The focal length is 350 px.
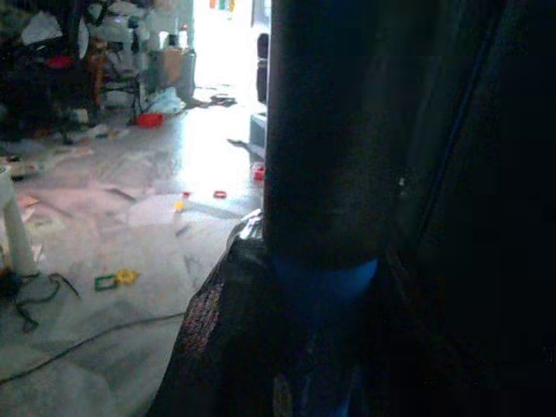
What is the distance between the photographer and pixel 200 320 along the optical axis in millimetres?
61

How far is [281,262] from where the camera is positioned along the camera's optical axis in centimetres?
6.6

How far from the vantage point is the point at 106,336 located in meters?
1.005

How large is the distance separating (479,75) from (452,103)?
6.3 centimetres

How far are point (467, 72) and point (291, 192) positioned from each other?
712 mm

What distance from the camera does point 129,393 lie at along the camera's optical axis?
2.857 feet

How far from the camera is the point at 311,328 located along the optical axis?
70 millimetres

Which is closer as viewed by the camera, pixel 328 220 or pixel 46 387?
pixel 328 220

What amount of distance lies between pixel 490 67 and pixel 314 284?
71.7 centimetres

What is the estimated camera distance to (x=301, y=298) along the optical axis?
0.067m

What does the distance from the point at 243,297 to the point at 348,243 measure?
0.068 ft

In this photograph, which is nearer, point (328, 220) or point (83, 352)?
point (328, 220)

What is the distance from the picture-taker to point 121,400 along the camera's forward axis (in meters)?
0.855

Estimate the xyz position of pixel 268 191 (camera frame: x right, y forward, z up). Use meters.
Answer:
(-0.002, 0.066, 0.003)

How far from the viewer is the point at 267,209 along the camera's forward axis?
6.7 cm

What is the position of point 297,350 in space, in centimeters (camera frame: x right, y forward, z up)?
(0.4, 7.2, -2.9)

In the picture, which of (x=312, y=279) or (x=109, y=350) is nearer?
(x=312, y=279)

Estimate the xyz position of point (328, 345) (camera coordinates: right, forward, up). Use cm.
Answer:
(1.0, 7.1, -2.8)

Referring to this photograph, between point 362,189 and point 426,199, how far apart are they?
2.514 feet

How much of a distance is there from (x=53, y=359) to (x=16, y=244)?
40.7cm

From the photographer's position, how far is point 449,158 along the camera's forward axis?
2.327 ft
